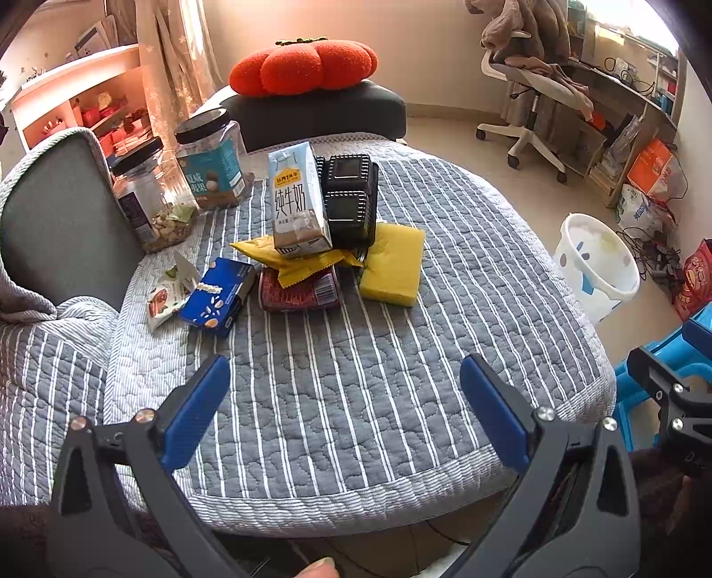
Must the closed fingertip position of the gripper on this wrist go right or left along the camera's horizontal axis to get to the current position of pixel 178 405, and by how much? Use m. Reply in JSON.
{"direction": "left", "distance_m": 0.056}

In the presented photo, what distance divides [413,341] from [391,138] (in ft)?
1.79

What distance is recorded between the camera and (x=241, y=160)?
40.7 centimetres

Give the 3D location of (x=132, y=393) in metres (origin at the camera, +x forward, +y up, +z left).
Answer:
(0.223, -0.130, 0.240)

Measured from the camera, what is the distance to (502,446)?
6.9 centimetres

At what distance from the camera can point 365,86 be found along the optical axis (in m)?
0.55

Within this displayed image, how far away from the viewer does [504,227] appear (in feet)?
1.23

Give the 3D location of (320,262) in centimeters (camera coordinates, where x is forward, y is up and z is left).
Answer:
(26.9, 1.7, 2.3)

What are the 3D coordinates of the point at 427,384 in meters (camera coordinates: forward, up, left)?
(0.239, -0.101, -0.081)

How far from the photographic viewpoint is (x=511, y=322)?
0.28 m

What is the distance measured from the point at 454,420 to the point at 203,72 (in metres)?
1.49

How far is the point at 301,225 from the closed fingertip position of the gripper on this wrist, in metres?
0.14

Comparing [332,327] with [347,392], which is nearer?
[347,392]

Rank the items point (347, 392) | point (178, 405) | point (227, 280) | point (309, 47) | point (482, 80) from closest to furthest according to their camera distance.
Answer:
point (178, 405) → point (347, 392) → point (227, 280) → point (309, 47) → point (482, 80)

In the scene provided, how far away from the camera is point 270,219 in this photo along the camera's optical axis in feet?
1.30

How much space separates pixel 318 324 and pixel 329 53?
0.53 meters

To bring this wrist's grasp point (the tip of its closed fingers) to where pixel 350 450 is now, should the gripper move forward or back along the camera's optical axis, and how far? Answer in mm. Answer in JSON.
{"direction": "forward", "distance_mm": 74}

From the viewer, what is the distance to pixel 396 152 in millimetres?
513

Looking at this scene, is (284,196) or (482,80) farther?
(482,80)

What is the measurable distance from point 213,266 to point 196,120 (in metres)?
0.24

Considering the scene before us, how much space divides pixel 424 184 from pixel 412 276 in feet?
0.80

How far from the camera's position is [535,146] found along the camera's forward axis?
108.4 centimetres

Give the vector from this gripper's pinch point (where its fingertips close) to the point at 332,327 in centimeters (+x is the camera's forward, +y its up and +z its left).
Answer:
(15.4, -1.5, 1.2)

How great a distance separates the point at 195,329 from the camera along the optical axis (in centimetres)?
28.4

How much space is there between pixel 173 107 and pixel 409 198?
1274 millimetres

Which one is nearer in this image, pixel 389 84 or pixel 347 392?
pixel 347 392

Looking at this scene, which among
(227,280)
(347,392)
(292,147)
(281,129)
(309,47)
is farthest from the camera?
(281,129)
